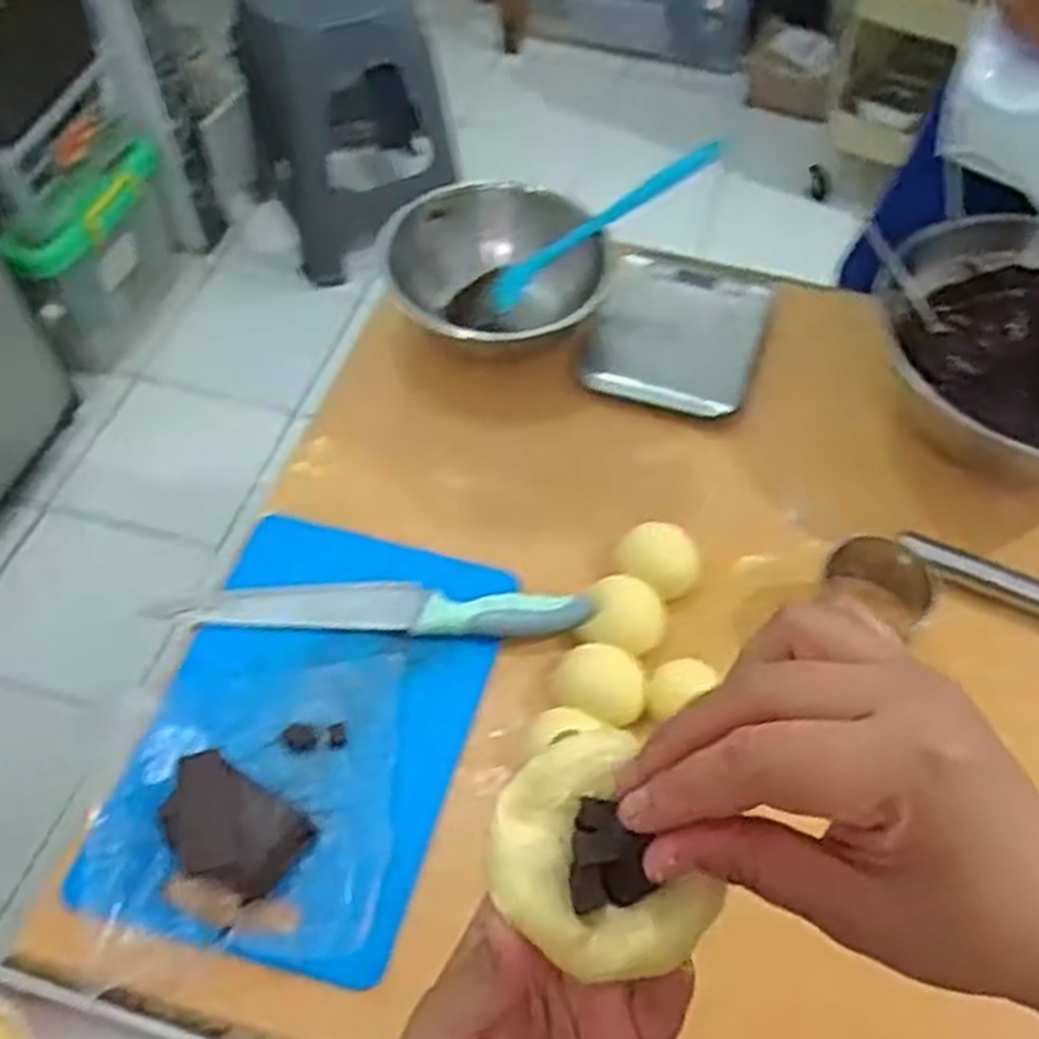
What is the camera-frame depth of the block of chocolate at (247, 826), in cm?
60.5
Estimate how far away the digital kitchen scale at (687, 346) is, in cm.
88.0
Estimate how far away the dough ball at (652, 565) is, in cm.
74.3
